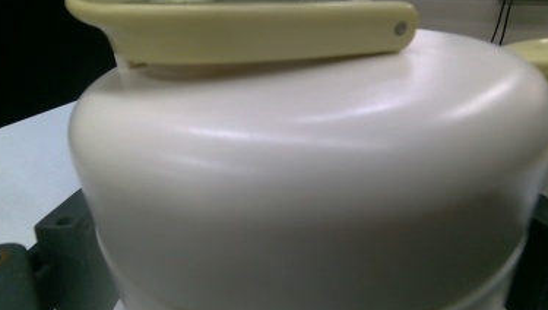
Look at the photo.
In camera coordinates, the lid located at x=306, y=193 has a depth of 1.8 in.
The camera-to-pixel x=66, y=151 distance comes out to 11.0 in.
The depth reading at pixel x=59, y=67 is 25.6 in.
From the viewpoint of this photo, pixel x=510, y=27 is 42.5 in away.
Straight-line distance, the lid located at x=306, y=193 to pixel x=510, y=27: 54.1 in.
